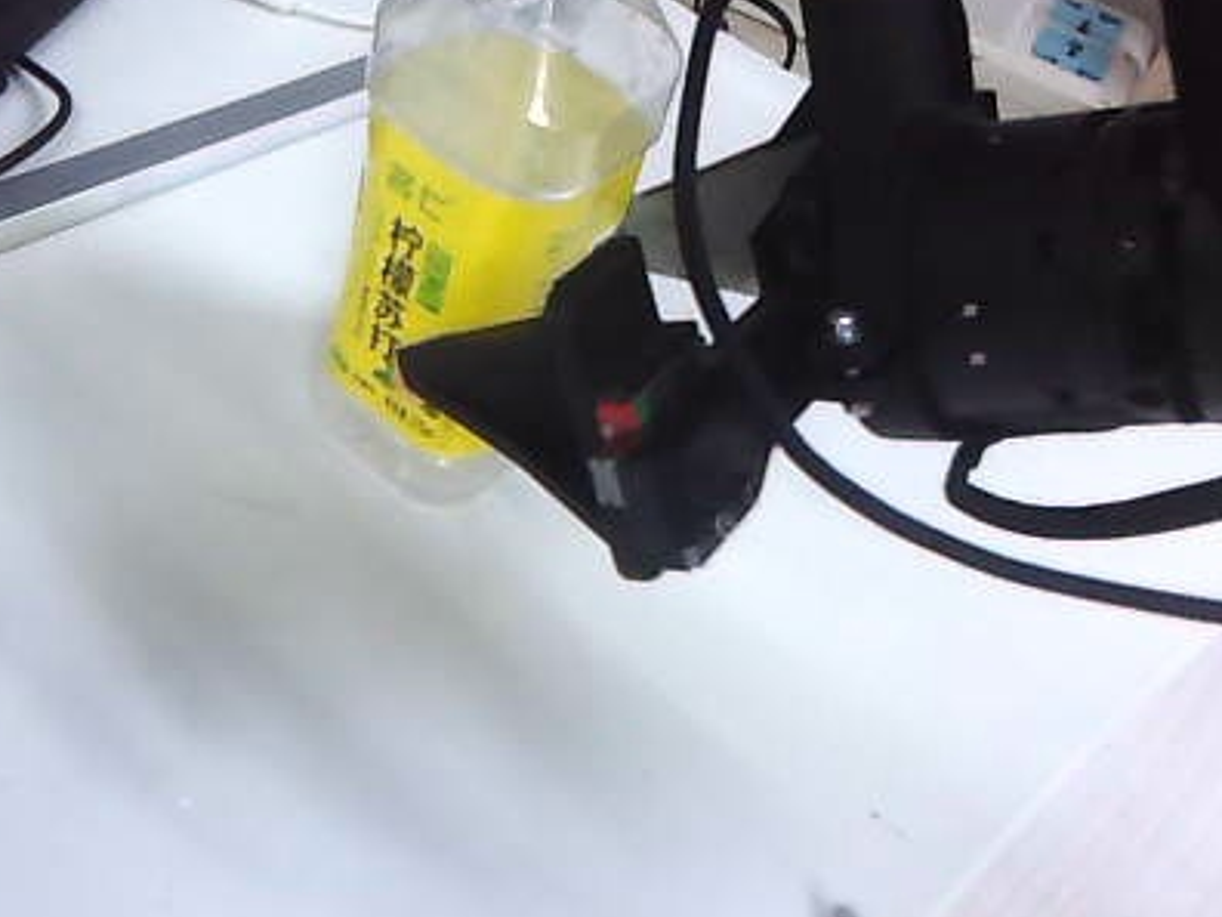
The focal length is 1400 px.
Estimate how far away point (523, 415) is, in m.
0.287
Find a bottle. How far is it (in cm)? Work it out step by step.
Location: (523, 69)
Edge pixels: (368, 83), (630, 193)
Span in pixels = √((630 - 368)² + (193 - 83)²) = 284 px
Real span ≈ 6.0 cm
Depth = focal length · real span / span in pixels = 1400 · 6.0 / 284 = 29.6 cm
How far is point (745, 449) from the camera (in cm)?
24.2
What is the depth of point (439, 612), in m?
0.347
